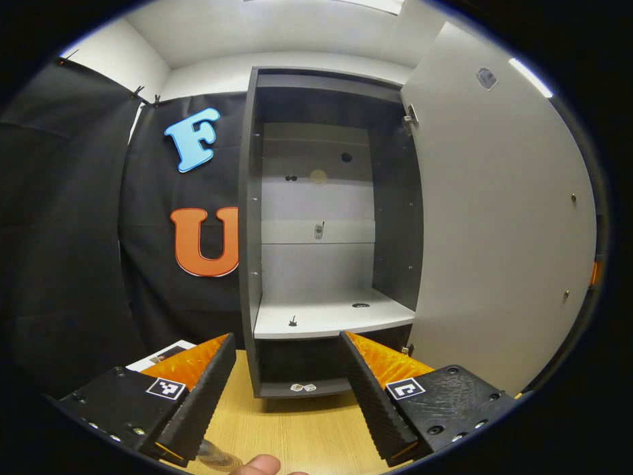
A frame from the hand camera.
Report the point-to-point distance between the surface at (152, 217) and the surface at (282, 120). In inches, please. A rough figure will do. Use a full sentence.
The surface at (282, 120) lies at a distance from the surface at (152, 217) of about 25 in.

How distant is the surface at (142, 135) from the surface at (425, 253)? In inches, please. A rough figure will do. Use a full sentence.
Between the surface at (425, 253) and the surface at (142, 135), the distance is 46 in.

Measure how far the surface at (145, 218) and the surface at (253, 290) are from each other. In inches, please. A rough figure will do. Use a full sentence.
The surface at (253, 290) lies at a distance from the surface at (145, 218) of about 26 in.

